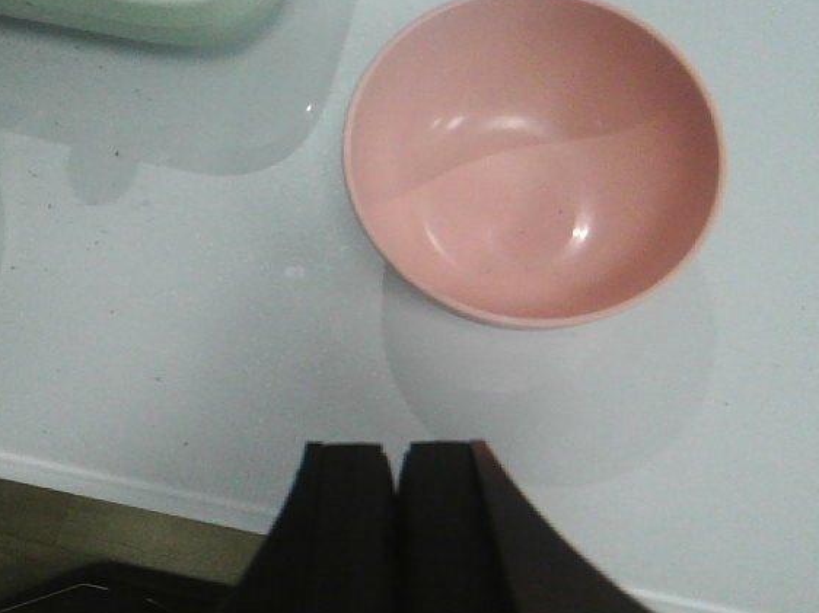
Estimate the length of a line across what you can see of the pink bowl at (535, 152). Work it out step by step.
Actual size: about 13.3 cm
Edges: (431, 12), (633, 301)
Size in pixels = sqrt((633 - 431)^2 + (301 - 12)^2) = 353 px
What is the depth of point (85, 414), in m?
0.285
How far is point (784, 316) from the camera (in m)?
0.290
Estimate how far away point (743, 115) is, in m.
0.319
